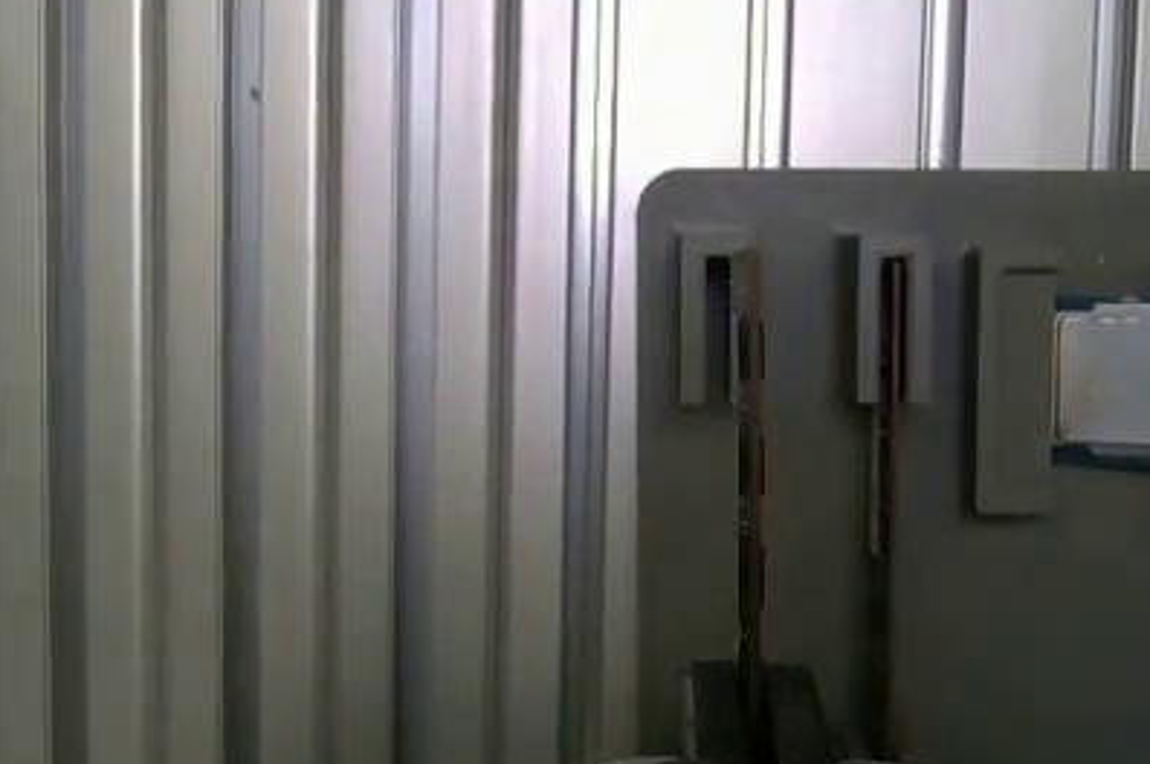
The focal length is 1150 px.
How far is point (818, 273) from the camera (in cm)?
25.1
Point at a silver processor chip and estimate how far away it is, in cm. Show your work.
Location: (1131, 397)
Edge pixels: (1134, 302), (1134, 455)
Span in pixels = 455 - 302 = 153 px
Actual span ≈ 3.3 cm
Depth = focal length · actual span / span in pixels = 1150 · 3.3 / 153 = 24.8 cm
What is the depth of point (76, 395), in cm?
25.8
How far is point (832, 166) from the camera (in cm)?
25.6
